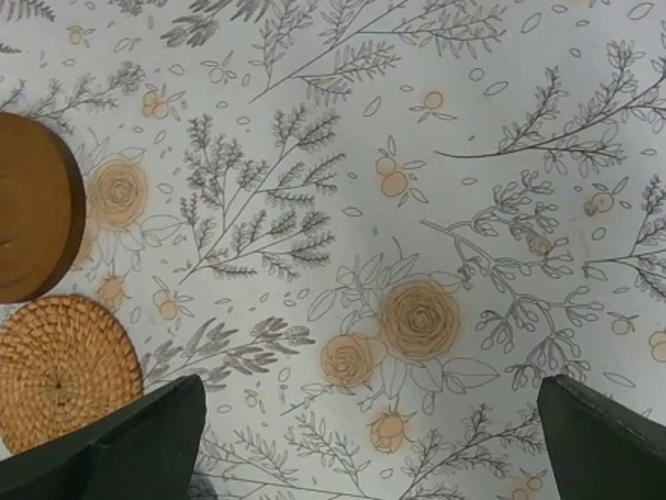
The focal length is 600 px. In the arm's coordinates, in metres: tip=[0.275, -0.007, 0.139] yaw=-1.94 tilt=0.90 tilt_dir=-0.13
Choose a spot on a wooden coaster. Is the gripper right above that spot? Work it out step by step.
Wooden coaster: at (3, 185)
Where the gripper would land: (455, 351)
Gap right in the picture ~ -0.260 m
Gap up in the picture ~ 0.092 m
Picture right, in the arm's axes = (cos(yaw), sin(yaw)) = (cos(-1.94), sin(-1.94)) = (-0.361, -0.933)
Picture up, in the arm's axes = (-sin(yaw), cos(yaw)) = (0.933, -0.361)
Move = gap right * picture right + gap up * picture up = -0.260 * (-0.361, -0.933) + 0.092 * (0.933, -0.361) = (0.180, 0.209) m
New position = tip + move = (0.275, -0.007) + (0.180, 0.209) = (0.455, 0.202) m
Length of the move = sqrt(0.180**2 + 0.209**2) = 0.276 m
Lined up (within 0.02 m)? 0.276 >= 0.02, so no
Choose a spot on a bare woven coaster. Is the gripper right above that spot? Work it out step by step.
Bare woven coaster: at (64, 368)
Where the gripper would land: (455, 351)
Gap right in the picture ~ -0.220 m
Gap up in the picture ~ -0.014 m
Picture right, in the arm's axes = (cos(yaw), sin(yaw)) = (cos(-1.94), sin(-1.94)) = (-0.361, -0.933)
Picture up, in the arm's axes = (-sin(yaw), cos(yaw)) = (0.933, -0.361)
Move = gap right * picture right + gap up * picture up = -0.220 * (-0.361, -0.933) + (-0.014) * (0.933, -0.361) = (0.066, 0.210) m
New position = tip + move = (0.275, -0.007) + (0.066, 0.210) = (0.341, 0.203) m
Length of the move = sqrt(0.066**2 + 0.210**2) = 0.220 m
Lined up (within 0.02 m)? 0.220 >= 0.02, so no
